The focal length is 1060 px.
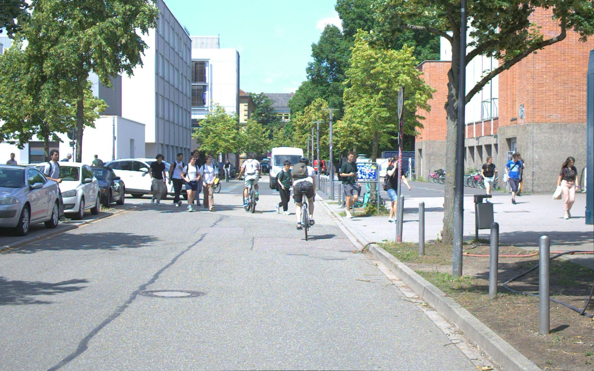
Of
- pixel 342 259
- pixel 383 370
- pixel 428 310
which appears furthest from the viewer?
pixel 342 259

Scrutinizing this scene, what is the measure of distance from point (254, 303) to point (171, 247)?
7.97m

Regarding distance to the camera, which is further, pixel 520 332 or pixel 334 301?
pixel 334 301

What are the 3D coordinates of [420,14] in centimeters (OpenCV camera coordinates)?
(205, -272, 1735)

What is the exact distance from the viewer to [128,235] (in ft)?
73.3

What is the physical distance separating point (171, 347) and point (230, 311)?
2152 mm

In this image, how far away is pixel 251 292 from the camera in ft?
41.3

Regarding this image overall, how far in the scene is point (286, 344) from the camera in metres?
9.04

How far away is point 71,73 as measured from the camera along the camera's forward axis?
3140 cm

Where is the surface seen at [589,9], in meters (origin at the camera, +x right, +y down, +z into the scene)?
(5.14, -3.00, 18.54)

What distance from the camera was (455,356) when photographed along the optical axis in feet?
28.0

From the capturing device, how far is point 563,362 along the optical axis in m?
7.64

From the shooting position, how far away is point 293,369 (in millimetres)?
7946

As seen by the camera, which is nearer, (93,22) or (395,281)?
(395,281)

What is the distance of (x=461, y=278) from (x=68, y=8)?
21095mm

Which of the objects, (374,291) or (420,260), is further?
(420,260)

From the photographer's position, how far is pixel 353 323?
33.4 feet

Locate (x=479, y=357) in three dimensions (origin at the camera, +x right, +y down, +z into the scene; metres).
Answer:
(1.50, 1.42, 8.62)

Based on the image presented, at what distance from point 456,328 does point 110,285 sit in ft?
16.6

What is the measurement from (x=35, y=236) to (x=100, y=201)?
7402mm

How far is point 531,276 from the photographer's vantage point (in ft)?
43.7

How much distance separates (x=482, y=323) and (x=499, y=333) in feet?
1.85

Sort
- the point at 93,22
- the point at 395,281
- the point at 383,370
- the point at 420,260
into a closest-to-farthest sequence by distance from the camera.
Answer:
the point at 383,370 < the point at 395,281 < the point at 420,260 < the point at 93,22
